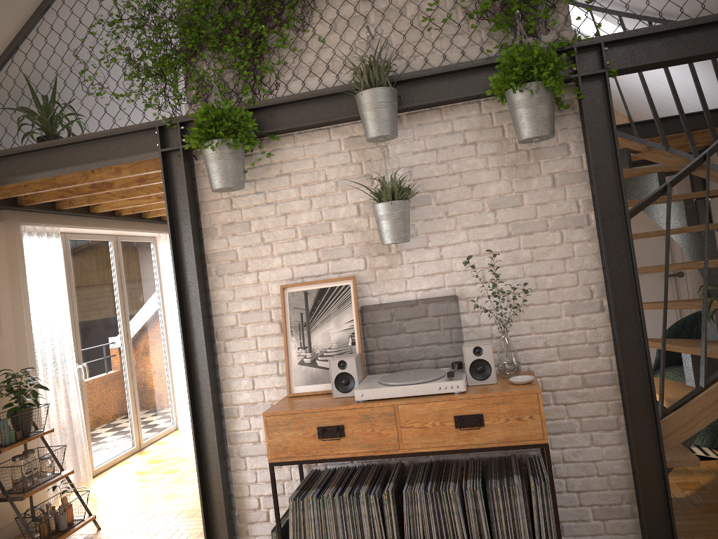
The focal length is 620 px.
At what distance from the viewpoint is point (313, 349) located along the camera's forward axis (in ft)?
10.6

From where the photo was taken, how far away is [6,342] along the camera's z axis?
15.0ft

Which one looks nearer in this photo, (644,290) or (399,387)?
(399,387)

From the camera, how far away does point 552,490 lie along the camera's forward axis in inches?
104

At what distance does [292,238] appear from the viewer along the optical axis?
3.36 metres

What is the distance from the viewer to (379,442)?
9.14 ft

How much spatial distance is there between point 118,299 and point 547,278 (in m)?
4.80

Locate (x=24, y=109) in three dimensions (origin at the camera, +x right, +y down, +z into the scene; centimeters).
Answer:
(-210, -84, 389)

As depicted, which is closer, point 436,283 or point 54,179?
point 436,283

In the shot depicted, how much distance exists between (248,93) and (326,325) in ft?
4.33

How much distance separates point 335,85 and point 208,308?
4.60ft

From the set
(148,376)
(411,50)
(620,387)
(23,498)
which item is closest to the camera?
(620,387)

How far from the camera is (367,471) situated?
10.2 ft

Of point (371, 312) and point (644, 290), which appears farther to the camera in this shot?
point (644, 290)

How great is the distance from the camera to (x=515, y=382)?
9.14ft

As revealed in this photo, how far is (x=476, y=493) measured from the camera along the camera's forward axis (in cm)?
271

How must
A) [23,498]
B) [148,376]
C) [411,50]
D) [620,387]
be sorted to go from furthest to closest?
1. [148,376]
2. [23,498]
3. [411,50]
4. [620,387]

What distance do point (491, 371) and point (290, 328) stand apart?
1.06 meters

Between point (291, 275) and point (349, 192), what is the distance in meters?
0.55

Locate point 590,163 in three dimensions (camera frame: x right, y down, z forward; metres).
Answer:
(1.11, -0.38, 2.99)

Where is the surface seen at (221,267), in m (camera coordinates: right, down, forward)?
(-0.76, 0.13, 3.44)

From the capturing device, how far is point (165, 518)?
14.4 feet

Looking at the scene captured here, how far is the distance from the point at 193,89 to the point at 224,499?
7.28 feet
